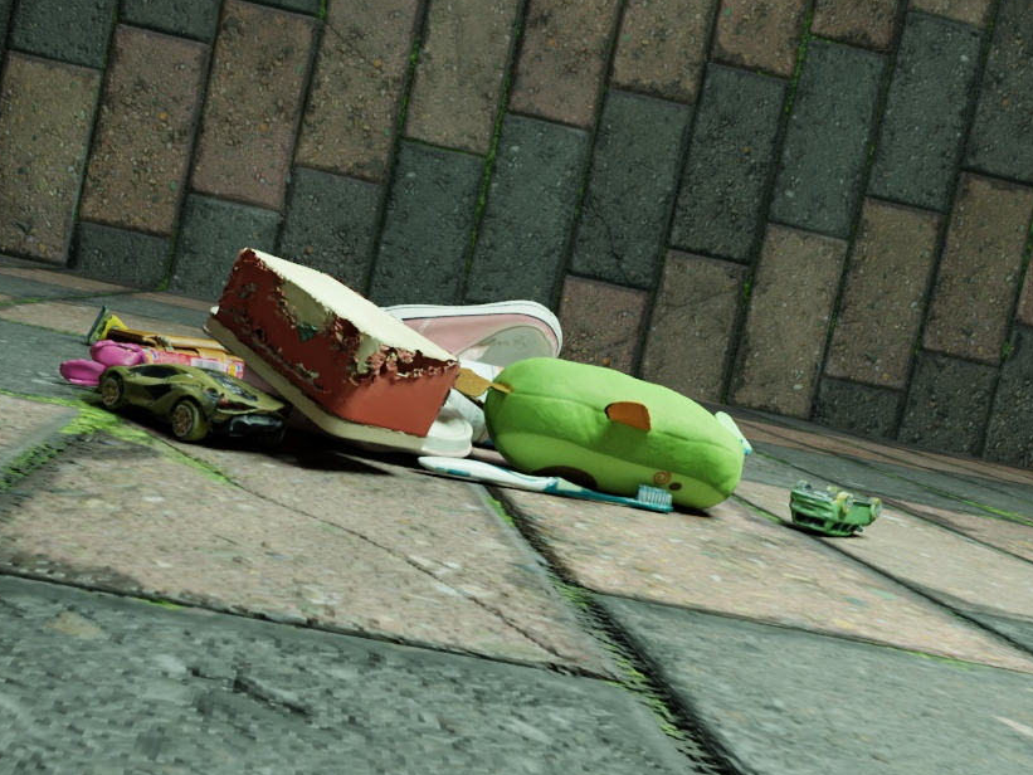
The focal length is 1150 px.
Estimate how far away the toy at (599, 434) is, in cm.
84.7
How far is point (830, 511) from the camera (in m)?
0.870
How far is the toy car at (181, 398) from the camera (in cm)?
73.6
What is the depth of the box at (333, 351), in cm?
74.1
